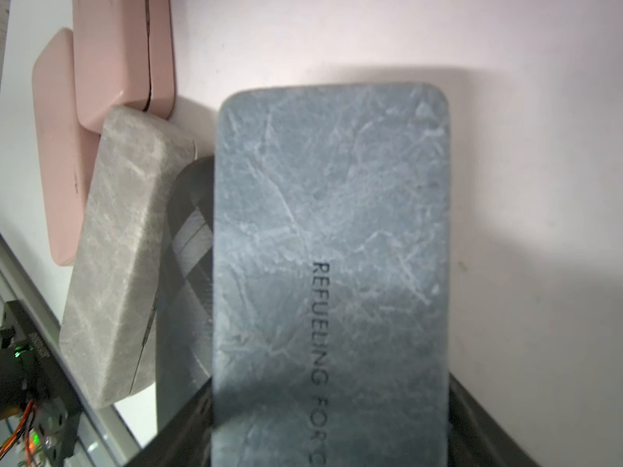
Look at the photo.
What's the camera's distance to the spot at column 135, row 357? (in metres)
Approx. 0.160 m.
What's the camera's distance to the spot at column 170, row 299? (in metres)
Approx. 0.118 m.
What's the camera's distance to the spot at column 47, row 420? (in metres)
Approx. 0.247 m.
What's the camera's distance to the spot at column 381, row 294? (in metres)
Approx. 0.071 m.
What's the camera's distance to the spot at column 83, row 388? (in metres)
Approx. 0.169 m.
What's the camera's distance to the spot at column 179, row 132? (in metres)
Approx. 0.141 m.
